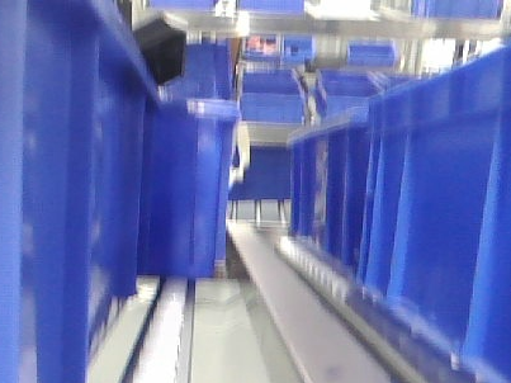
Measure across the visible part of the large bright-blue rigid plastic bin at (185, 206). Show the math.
True span ≈ 18.2 cm
Endpoints: (179, 276), (195, 99)
Apparent span = √((195 - 179)² + (276 - 99)²) = 178 px
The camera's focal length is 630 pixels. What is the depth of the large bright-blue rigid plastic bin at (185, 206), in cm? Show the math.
Distance from the camera = focal length · true span / apparent span = 630 · 18.2 / 178 = 64.4 cm
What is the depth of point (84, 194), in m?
0.261
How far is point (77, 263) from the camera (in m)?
0.257
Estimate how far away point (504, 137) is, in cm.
31.0
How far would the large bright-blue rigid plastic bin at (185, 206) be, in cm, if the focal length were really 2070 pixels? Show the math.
Distance from the camera = focal length · true span / apparent span = 2070 · 18.2 / 178 = 211.7 cm
